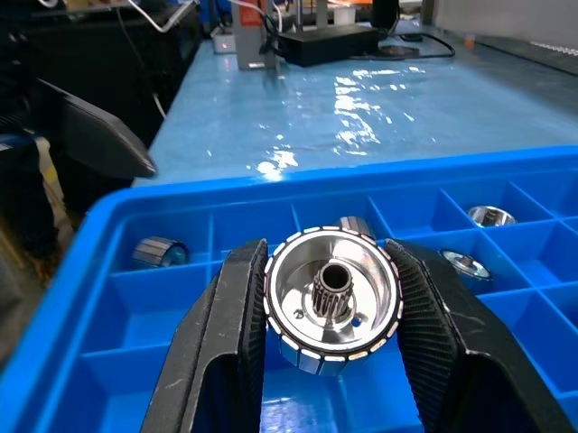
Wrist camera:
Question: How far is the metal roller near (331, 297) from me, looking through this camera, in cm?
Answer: 7.9 cm

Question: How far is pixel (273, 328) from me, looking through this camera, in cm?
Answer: 7.9 cm

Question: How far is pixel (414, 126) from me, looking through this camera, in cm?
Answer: 46.6 cm

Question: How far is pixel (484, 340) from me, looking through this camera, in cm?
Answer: 6.1 cm

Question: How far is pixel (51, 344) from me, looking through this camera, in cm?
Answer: 14.5 cm

